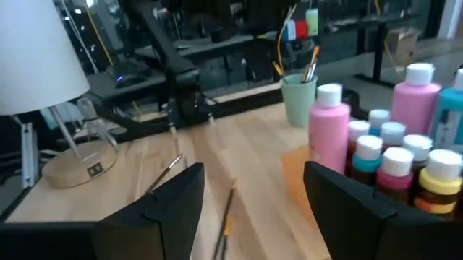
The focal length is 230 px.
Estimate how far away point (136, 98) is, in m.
0.916
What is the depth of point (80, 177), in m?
0.474
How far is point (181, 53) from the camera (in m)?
1.039
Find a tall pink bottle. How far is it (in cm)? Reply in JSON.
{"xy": [330, 112], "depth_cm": 28.3}
